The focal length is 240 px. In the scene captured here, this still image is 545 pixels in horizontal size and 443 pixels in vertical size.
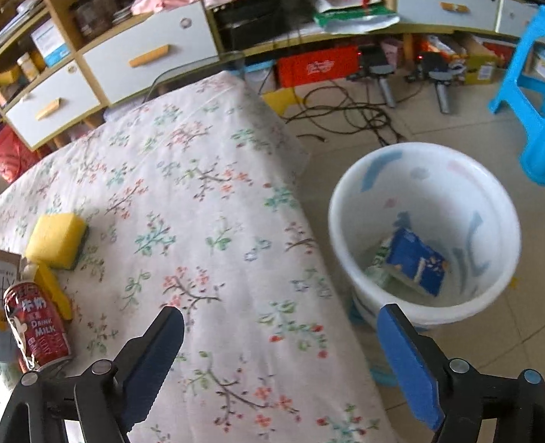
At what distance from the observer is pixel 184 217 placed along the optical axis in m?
0.23

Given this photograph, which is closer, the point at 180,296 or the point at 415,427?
the point at 180,296

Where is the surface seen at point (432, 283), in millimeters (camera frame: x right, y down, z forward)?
(201, 77, 288)

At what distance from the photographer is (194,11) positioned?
52.9cm

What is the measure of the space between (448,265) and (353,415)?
0.26m

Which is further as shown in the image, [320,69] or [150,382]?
[320,69]

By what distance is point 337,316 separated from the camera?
16.8 cm

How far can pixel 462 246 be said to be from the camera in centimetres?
26.9

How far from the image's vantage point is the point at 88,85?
0.61 metres

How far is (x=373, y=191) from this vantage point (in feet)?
0.88

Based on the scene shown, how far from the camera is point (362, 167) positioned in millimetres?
252

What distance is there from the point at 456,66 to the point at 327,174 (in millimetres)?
698

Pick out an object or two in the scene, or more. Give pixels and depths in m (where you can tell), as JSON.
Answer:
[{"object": "blue box", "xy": [414, 261], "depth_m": 0.297}, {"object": "can", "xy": [37, 326]}, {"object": "white bin", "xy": [426, 185], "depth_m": 0.268}]

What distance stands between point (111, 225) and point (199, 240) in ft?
0.37

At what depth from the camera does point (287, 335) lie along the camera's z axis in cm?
16.5

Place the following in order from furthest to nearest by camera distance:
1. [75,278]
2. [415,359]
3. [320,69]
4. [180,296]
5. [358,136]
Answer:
[320,69] → [358,136] → [75,278] → [180,296] → [415,359]

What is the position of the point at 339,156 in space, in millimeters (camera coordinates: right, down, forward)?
(162, -158, 629)

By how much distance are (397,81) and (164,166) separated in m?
0.85
